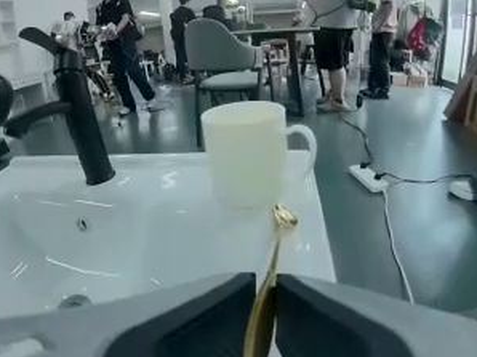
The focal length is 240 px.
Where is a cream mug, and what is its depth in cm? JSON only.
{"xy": [245, 136], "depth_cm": 19.8}
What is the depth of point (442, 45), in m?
3.274
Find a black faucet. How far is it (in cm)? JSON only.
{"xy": [68, 68], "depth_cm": 23.6}
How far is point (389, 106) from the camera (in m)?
2.410
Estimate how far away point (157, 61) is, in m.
5.376
